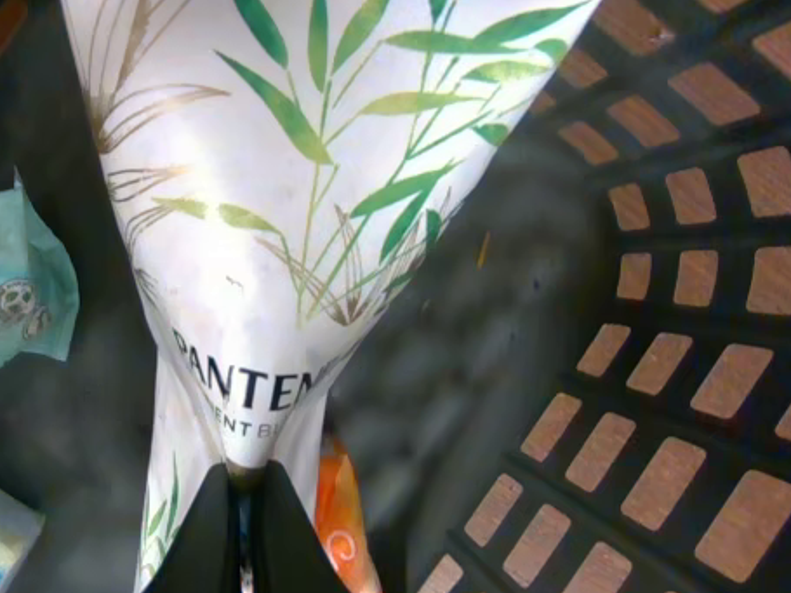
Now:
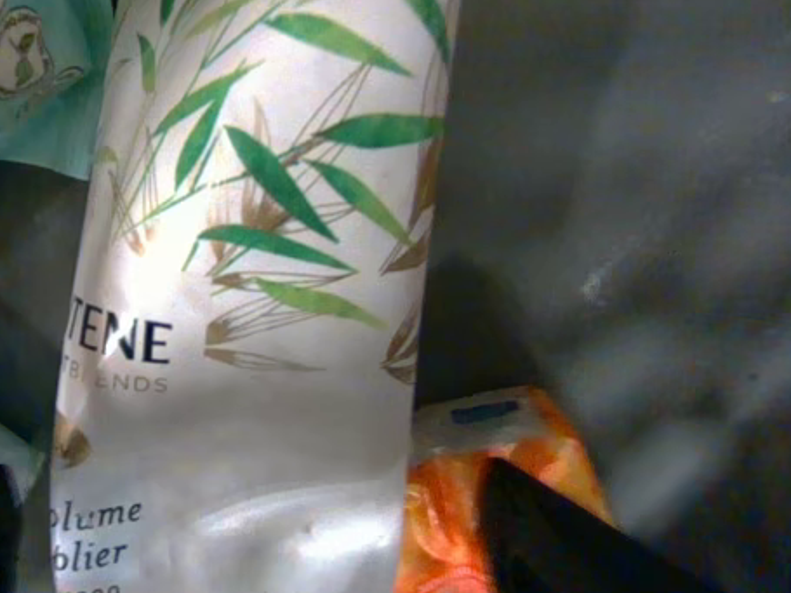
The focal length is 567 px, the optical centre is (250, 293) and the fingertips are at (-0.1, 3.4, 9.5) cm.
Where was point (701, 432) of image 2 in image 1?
[404, 463]
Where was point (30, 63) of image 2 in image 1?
[42, 321]
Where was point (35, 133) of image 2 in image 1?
[40, 342]
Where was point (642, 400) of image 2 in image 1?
[373, 450]
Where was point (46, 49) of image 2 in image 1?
[48, 313]
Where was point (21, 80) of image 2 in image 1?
[39, 329]
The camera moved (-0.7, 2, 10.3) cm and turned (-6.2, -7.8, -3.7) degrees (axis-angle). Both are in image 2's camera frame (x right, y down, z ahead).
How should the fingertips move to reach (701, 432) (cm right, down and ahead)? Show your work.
Same point in image 1: (404, 463)
Lens distortion: small
Corrected for the turn = (404, 463) rotated by (6.2, 7.8, 3.7) degrees = (475, 416)
Shift in x = 475 - 701 = -226 px
Pixels from centre = 475 - 250 = 225 px
Depth = (focal length * move right - pixels from centre * move ahead) / shift = (567 * (-0.7) - 225 * 10.3) / (-226) = (-396.9 - 2317.5) / (-226) = -2714.4 / (-226) = 12.0 cm
Right of the camera ~ 9.7 cm
Down from the camera ~ 3.0 cm
From the fingertips = (right, down, depth) - fingertips = (9.7, 3.0, 12.0) - (-0.1, 3.4, 9.5) = (9.8, -0.4, 2.5) cm
If I closed now, would that point be between the fingertips? no
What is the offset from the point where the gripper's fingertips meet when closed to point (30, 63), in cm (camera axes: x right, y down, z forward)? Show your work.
Same point in image 1: (42, 321)
Lens distortion: small
Corrected for the turn = (42, 321) rotated by (6.2, 7.8, 3.7) degrees = (126, 249)
Shift in y = 249 - 63 = 186 px
Pixels from centre = 249 - 293 = -44 px
Depth = (focal length * move down - pixels from centre * move ahead) / shift = (567 * 2 - (-44) * 10.3) / 186 = (1134 - (-453.2)) / 186 = 1587.2 / 186 = 8.5 cm
Right of the camera = (x - centre x) * depth / focal length = (30 - 250) * 8.5 / 567 = -3.3 cm
Down from the camera = (y - centre y) * depth / focal length = (63 - 293) * 8.5 / 567 = -3.4 cm
From the fingertips = (right, down, depth) - fingertips = (-3.3, -3.4, 8.5) - (-0.1, 3.4, 9.5) = (-3.2, -6.8, -1.0) cm
If I closed now, would that point be between the fingertips? no
